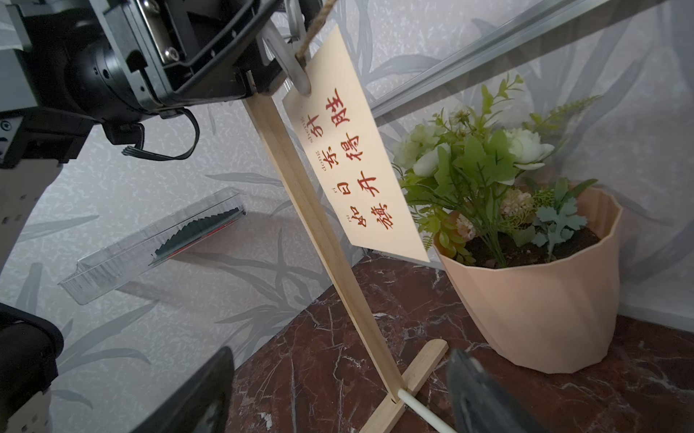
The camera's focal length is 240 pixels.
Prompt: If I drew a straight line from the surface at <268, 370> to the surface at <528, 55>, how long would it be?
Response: 72.6 centimeters

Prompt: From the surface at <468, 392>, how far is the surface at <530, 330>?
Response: 29.0 centimeters

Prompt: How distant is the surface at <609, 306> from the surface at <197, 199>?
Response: 78.3 centimeters

